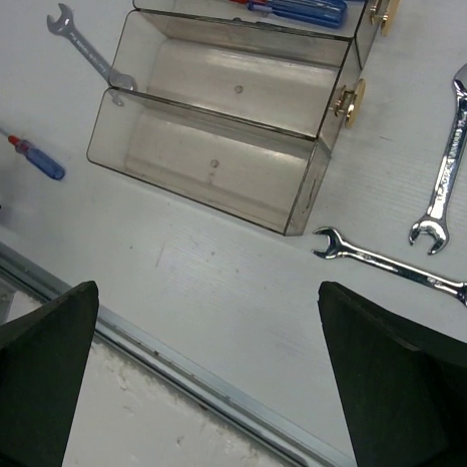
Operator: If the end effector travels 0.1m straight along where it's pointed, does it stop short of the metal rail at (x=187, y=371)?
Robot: No
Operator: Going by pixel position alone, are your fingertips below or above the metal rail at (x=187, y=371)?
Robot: Above
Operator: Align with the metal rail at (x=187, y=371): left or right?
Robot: Left
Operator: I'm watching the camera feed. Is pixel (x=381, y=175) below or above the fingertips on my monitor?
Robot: Above
